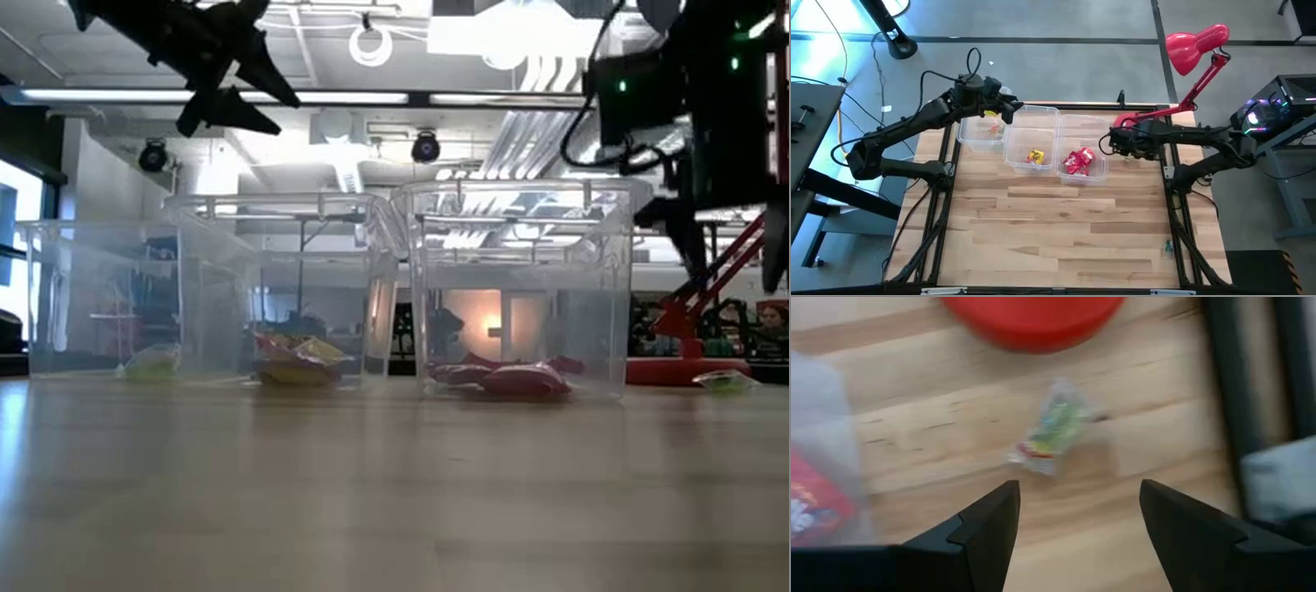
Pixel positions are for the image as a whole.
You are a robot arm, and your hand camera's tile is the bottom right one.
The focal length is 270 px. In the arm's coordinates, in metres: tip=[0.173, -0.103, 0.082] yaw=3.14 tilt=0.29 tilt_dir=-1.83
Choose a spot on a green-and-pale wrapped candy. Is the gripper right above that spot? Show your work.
Green-and-pale wrapped candy: pixel (1052, 429)
Spot straight below the gripper: (1062, 460)
Gap right in the image ≈ -0.007 m
Gap up in the image ≈ 0.023 m
Image right, in the arm's axes = (cos(yaw), sin(yaw)) = (cos(3.14), sin(3.14)) = (-1.000, 0.002)
Image up, in the arm's axes = (-sin(yaw), cos(yaw)) = (-0.002, -1.000)
Move = gap right × image right + gap up × image up = -0.007 × (-1.000, 0.002) + 0.023 × (-0.002, -1.000) = (0.007, -0.023) m
Target = tip + move = (0.173, -0.103) + (0.007, -0.023) = (0.180, -0.126) m
Distance to move = √(0.007² + (-0.023)²) = 0.024 m
Lined up (within 0.02 m)? 0.024 ≥ 0.02, so no
